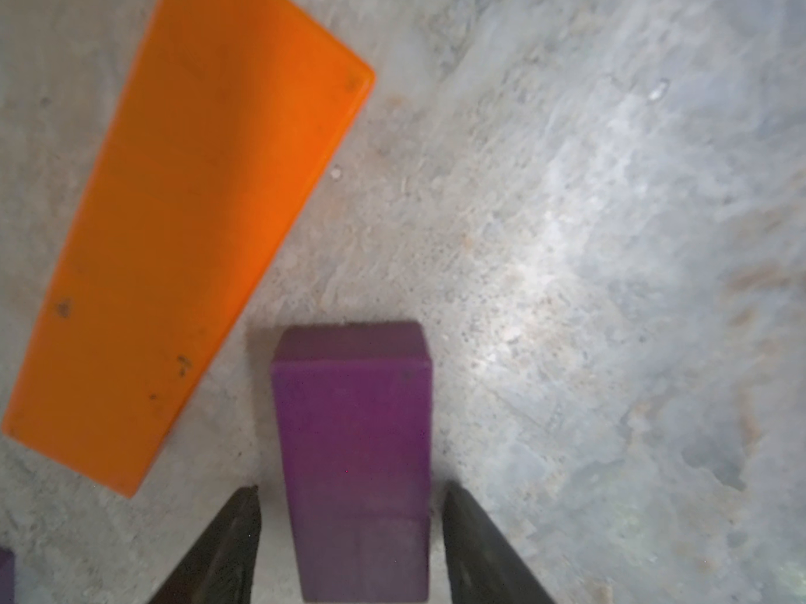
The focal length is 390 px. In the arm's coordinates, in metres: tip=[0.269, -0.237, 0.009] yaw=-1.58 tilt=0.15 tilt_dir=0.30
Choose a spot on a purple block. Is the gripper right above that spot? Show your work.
Purple block: at (375, 533)
Spot straight below the gripper: (353, 502)
Gap right in the image ~ 0.005 m
Gap up in the image ~ 0.006 m (measured in the arm's xy plane; from this camera angle, the point appears below the landing spot)
Image right, in the arm's axes = (cos(yaw), sin(yaw)) = (cos(-1.58), sin(-1.58)) = (-0.009, -1.000)
Image up, in the arm's axes = (-sin(yaw), cos(yaw)) = (1.000, -0.009)
Move = gap right * image right + gap up * image up = 0.005 * (-0.009, -1.000) + 0.006 * (1.000, -0.009) = (0.006, -0.005) m
New position = tip + move = (0.269, -0.237) + (0.006, -0.005) = (0.275, -0.242) m
Length of the move = sqrt(0.006**2 + (-0.005)**2) = 0.008 m
Lined up (within 0.02 m)? 0.008 < 0.02, so yes
